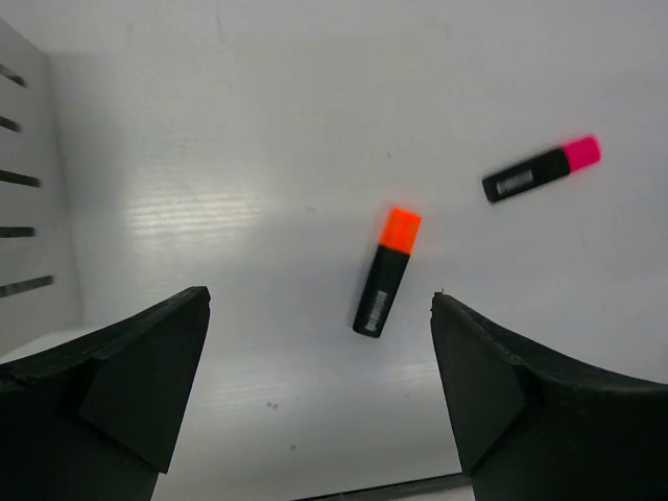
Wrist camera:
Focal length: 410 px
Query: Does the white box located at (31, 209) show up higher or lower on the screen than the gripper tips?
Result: Higher
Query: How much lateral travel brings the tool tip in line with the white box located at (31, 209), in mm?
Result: Left: 179 mm
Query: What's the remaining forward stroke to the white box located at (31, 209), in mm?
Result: Approx. 95 mm
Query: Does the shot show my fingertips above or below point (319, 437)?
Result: Above
